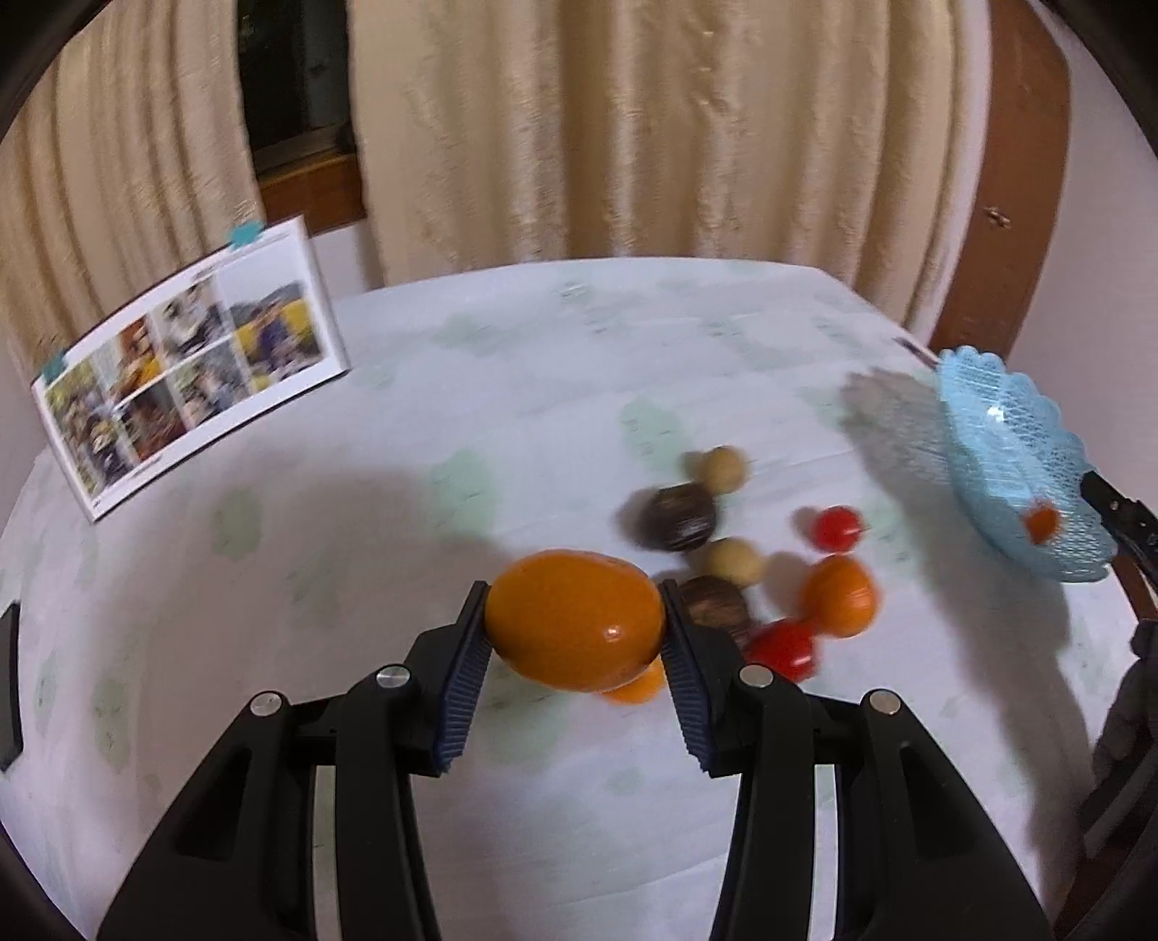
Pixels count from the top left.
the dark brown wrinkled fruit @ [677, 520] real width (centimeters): 3.7
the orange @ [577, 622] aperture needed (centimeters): 4.2
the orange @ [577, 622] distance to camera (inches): 3.7
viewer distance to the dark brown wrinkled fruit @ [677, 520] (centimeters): 19.8
